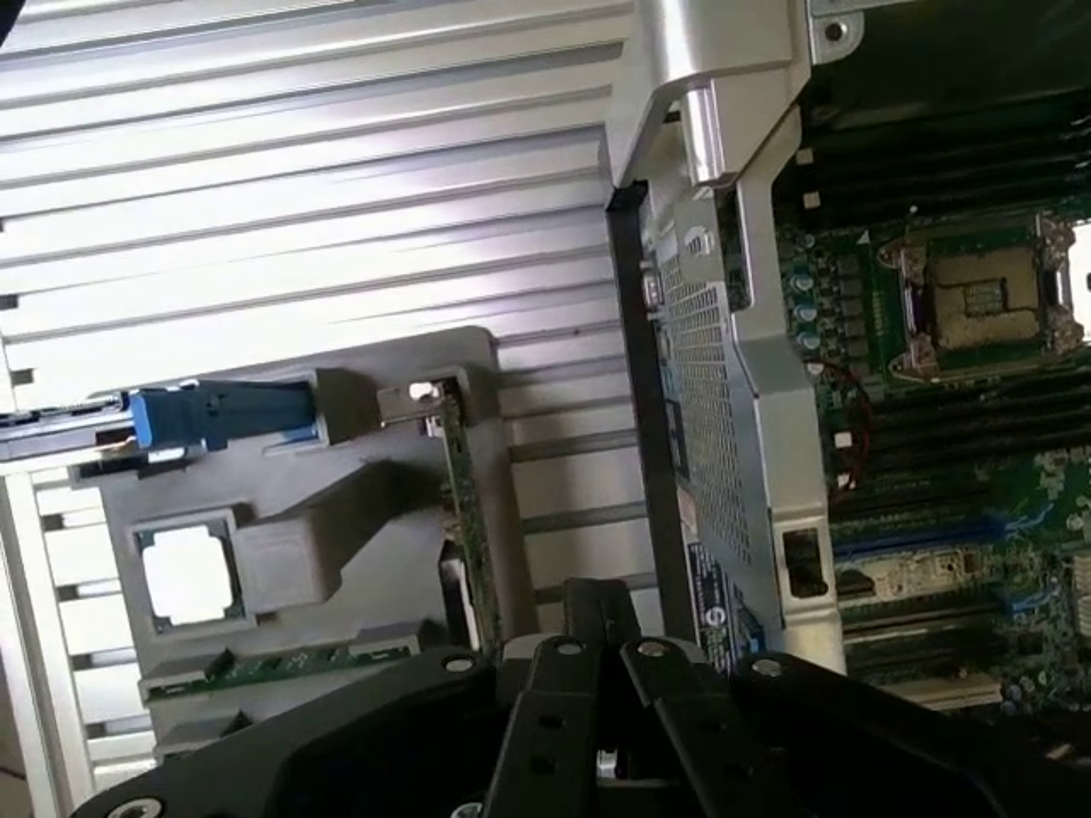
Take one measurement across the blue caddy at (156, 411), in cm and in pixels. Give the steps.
True size ≈ 1.8 cm
Endpoints: (155, 389), (159, 449)
Size in the image = √((159 - 155)² + (449 - 389)²) = 60 px
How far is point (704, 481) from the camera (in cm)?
27.2
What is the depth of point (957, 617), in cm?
34.2
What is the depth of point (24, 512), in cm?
36.3
